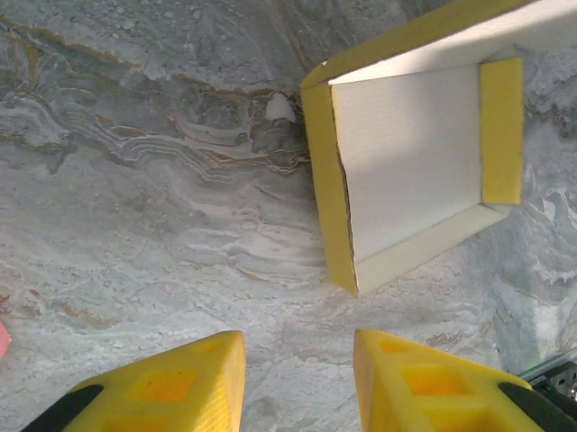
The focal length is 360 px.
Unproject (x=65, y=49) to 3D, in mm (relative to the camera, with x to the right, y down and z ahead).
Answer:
(-113, -84, 174)

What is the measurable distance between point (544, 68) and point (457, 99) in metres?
0.152

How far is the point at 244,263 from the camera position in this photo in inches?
9.27

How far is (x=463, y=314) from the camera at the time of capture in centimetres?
35.8

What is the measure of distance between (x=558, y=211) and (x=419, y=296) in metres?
0.242

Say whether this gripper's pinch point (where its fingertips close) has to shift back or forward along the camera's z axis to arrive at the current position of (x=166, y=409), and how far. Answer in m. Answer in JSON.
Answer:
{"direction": "back", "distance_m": 0.035}

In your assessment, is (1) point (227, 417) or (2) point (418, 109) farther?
(2) point (418, 109)

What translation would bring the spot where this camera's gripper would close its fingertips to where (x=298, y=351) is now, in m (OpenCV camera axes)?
(0.003, 0.067, 0.173)

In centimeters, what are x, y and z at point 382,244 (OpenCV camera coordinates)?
(7.3, 2.3, 28.9)

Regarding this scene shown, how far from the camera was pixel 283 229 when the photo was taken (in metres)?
0.246

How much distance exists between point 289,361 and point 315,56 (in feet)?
0.722

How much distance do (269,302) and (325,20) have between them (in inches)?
7.86

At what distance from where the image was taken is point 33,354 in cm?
18.4

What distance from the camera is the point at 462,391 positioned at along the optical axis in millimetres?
64

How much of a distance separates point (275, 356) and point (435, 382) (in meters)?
0.203

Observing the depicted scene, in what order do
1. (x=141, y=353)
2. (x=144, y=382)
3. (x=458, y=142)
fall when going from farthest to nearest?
(x=458, y=142) > (x=141, y=353) > (x=144, y=382)

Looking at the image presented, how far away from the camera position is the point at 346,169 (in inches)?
10.07

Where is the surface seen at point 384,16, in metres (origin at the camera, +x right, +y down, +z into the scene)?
(0.069, -0.151, 0.264)

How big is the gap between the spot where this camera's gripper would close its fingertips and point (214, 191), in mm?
145

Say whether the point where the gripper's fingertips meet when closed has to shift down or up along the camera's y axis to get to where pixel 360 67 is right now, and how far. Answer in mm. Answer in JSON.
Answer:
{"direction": "up", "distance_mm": 114}

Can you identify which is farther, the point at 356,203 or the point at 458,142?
the point at 458,142

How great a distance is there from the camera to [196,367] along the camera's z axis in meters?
0.071

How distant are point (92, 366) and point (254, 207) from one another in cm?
13.2

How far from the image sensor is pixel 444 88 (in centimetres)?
29.2

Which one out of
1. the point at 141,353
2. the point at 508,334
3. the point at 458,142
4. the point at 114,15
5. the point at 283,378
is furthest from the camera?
the point at 508,334

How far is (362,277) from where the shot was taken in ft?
0.861

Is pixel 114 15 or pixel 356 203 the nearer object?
pixel 114 15
